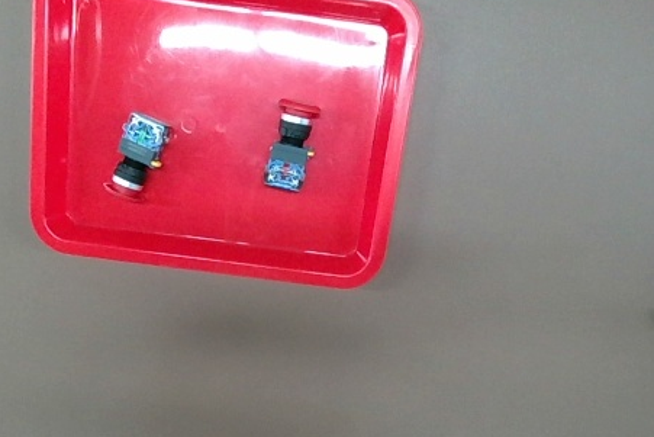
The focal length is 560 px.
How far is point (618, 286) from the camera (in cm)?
55.2
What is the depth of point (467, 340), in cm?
57.0
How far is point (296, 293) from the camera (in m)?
0.564
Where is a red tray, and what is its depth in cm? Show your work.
Position in the image: (200, 47)
Edge pixels: (33, 96), (403, 142)
Size in pixels = sqrt((403 - 33)^2 + (142 - 96)^2) = 373 px
True size ≈ 33.1 cm
Depth = focal length * true size / size in pixels = 560 * 33.1 / 373 = 49.7 cm
